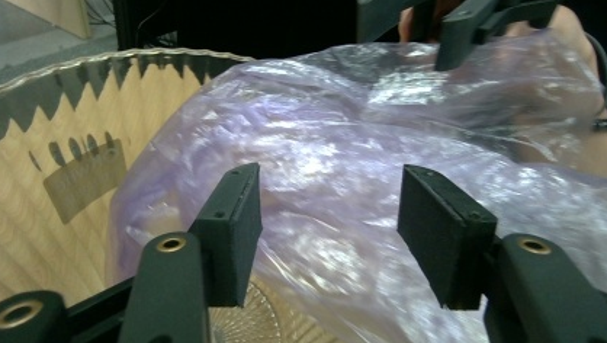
Of pixel (128, 160) and pixel (233, 265), the more remote from the camera is pixel (128, 160).
The depth of pixel (0, 135) is 5.3 inches.
Weighing pixel (25, 61) against pixel (510, 259) for camera distance, the nearer is pixel (510, 259).
The distance from the camera to pixel (346, 19) is 42.8 inches.
